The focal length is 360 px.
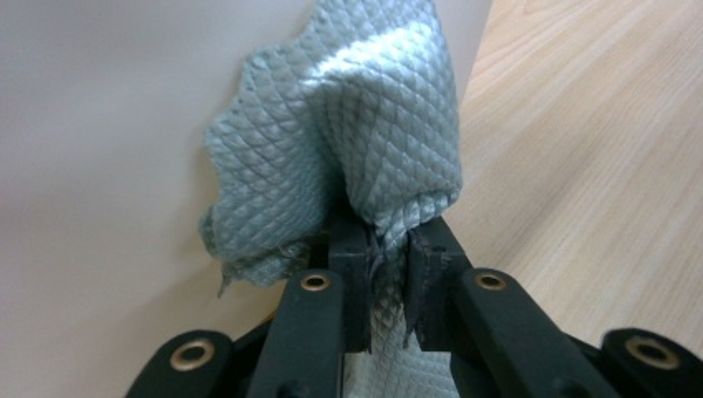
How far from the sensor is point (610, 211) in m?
0.171

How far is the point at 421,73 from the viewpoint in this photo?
7.6cm

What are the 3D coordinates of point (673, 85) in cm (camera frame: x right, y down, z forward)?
(19.6, -6.9, 21.8)

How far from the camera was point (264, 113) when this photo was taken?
75mm

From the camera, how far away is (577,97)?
0.710 feet

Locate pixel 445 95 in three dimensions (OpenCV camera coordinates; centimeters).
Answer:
(2.1, -2.3, 8.0)

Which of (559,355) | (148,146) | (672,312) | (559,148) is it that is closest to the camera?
(559,355)

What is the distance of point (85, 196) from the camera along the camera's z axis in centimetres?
7.0

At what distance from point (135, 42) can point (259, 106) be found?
0.024 meters

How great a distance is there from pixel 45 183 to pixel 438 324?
8.1 cm

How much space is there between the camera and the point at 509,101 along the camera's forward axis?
217 mm

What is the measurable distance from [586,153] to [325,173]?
167mm

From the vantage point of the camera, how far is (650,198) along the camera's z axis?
0.571 ft

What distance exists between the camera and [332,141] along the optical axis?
0.084 meters

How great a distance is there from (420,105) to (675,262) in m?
0.156

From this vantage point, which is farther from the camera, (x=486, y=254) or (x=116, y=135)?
(x=486, y=254)

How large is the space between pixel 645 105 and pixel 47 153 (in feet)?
0.899

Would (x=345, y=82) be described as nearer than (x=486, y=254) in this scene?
Yes

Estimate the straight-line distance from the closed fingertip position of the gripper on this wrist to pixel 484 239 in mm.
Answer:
75

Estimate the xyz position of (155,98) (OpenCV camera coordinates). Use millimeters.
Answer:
(-37, -19, 67)

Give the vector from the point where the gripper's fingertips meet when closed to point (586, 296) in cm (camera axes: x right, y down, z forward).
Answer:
(8.8, 3.3, 3.6)

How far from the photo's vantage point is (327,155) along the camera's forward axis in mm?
88

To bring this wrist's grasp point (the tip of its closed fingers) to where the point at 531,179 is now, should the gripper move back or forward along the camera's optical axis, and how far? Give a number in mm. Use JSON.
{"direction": "forward", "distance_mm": 70}

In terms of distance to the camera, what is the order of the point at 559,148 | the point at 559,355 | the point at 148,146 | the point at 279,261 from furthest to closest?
the point at 559,148, the point at 279,261, the point at 148,146, the point at 559,355

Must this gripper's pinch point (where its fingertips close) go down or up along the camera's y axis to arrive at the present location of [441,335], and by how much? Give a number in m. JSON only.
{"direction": "down", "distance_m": 0.022}

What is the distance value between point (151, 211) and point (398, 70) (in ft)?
0.203

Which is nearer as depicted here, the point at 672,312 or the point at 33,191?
the point at 33,191
